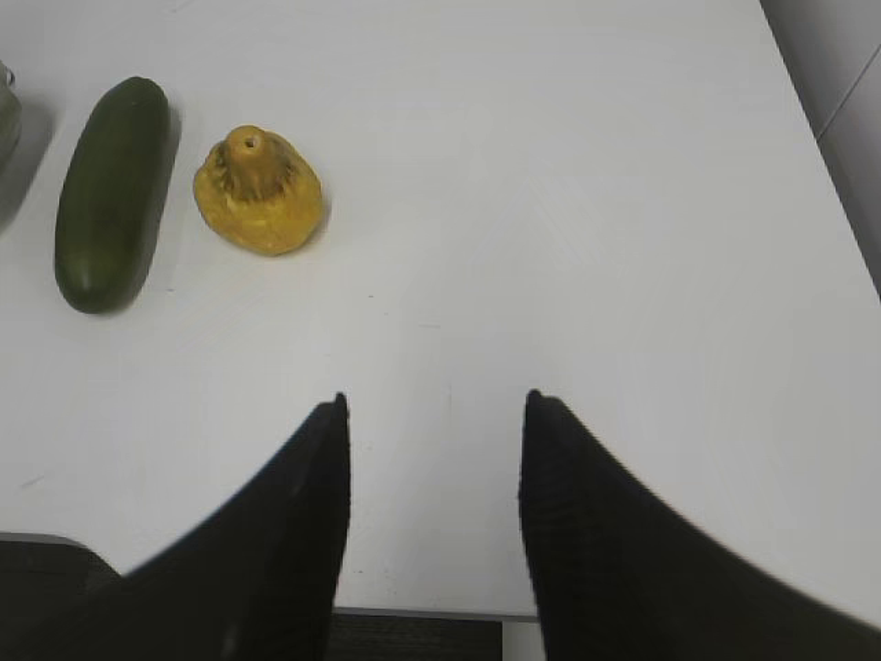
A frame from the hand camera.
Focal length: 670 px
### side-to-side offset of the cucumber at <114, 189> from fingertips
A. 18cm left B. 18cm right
A.

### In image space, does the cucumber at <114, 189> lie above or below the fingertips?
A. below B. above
B.

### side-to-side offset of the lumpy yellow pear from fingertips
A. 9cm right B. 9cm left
B.

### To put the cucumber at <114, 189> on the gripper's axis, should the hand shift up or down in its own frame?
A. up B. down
B.

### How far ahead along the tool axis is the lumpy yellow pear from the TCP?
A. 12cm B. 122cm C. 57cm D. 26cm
D.

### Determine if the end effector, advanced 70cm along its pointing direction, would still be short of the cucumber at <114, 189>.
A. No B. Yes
A.

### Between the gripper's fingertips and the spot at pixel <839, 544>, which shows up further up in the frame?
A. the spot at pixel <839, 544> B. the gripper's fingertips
B.

